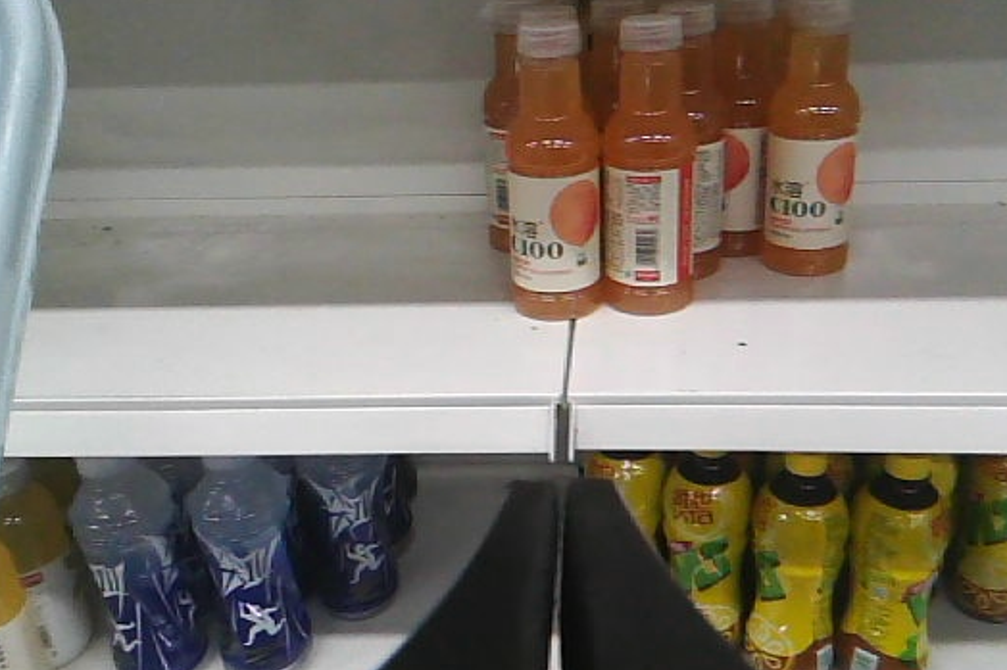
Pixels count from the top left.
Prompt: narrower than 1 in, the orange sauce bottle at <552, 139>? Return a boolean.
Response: False

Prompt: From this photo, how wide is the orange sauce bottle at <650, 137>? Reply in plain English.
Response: Edge to edge, the orange sauce bottle at <650, 137> spans 2.2 in.

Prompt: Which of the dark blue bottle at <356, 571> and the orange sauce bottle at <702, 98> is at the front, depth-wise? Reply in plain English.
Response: Of the dark blue bottle at <356, 571> and the orange sauce bottle at <702, 98>, the camera is closer to the orange sauce bottle.

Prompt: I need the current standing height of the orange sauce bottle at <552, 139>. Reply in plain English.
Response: The orange sauce bottle at <552, 139> rises 7.6 in from the shelf.

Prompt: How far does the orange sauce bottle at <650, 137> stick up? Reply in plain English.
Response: The orange sauce bottle at <650, 137> stands 7.4 in high.

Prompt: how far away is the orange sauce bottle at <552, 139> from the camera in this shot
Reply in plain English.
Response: The camera's distance to the orange sauce bottle at <552, 139> comes out to 24.1 in.

